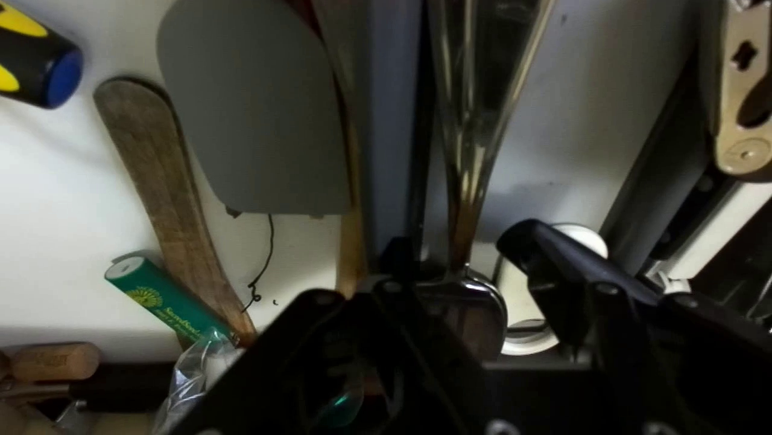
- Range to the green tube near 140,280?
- 21.3 cm
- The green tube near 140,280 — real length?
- 5.8 cm
